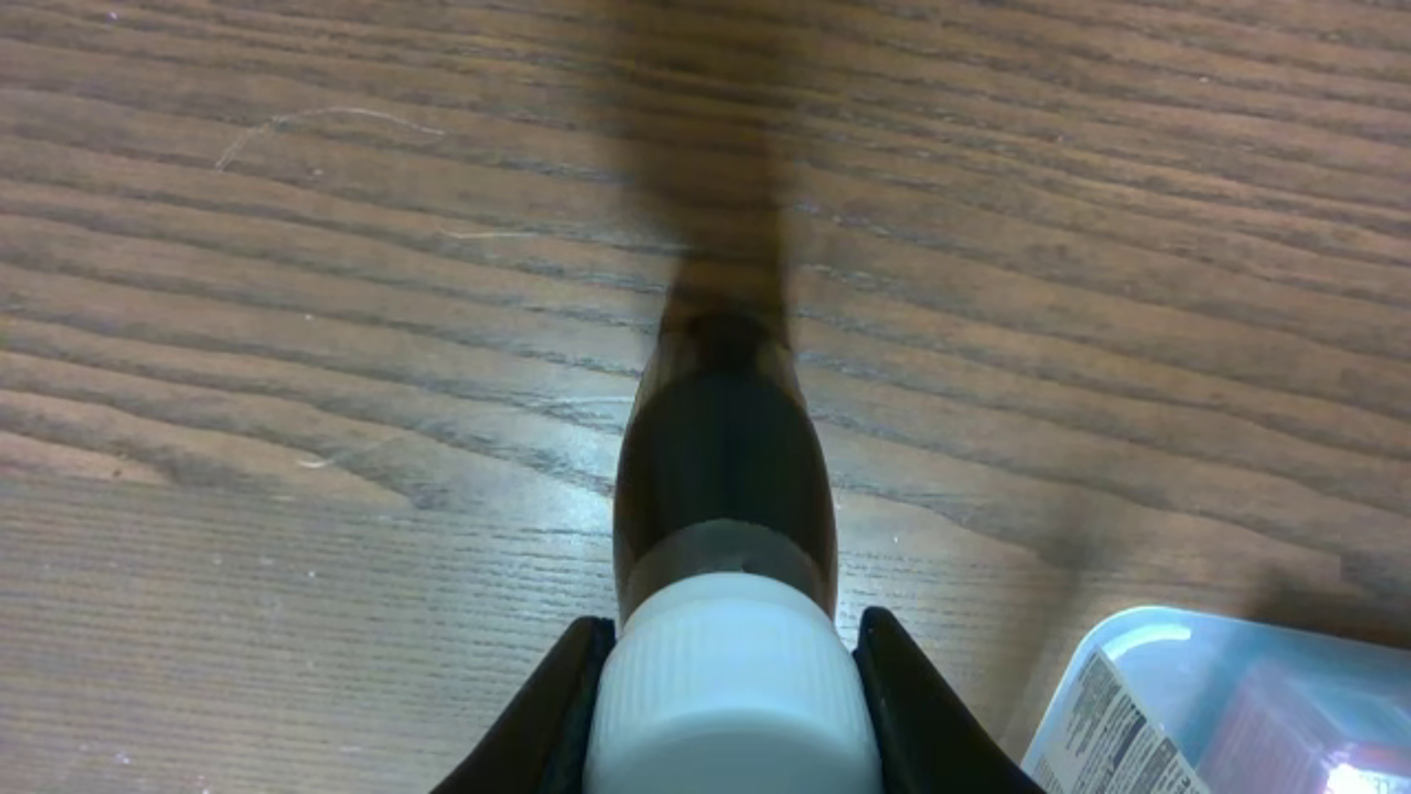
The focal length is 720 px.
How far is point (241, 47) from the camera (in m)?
0.146
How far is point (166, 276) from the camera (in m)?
0.161
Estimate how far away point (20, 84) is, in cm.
14.8
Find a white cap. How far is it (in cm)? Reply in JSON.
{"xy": [733, 706], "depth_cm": 6.7}
